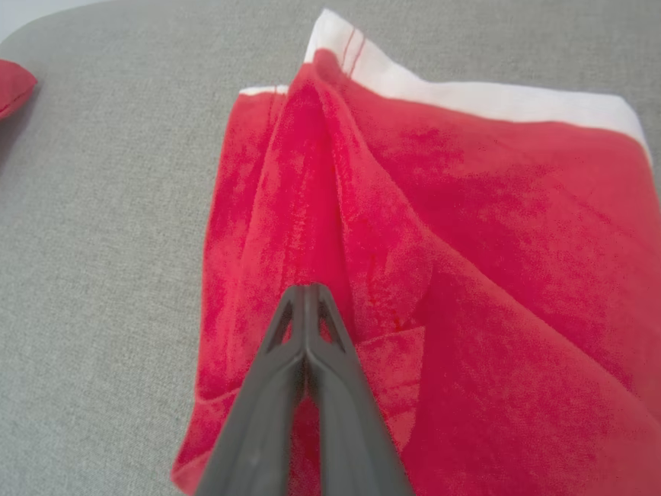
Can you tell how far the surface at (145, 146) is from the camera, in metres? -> roughly 0.235 metres
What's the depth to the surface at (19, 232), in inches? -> roughly 9.7 inches
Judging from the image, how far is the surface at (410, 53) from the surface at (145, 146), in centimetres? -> roughly 17.1 centimetres
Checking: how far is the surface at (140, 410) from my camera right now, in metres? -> roughly 0.178 metres
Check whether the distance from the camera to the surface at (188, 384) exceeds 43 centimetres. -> no
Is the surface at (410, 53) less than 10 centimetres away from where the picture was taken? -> no
